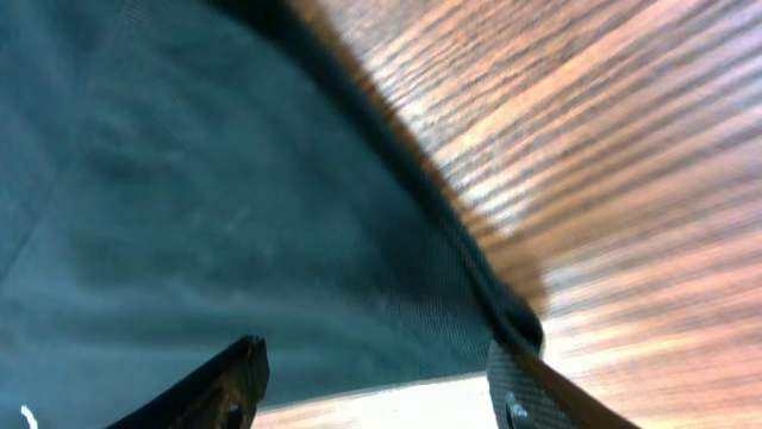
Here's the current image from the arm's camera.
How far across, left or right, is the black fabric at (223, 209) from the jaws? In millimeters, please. left: 48
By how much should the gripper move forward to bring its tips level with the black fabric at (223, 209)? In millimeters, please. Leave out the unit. 38
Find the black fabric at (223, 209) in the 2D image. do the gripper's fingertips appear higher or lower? lower
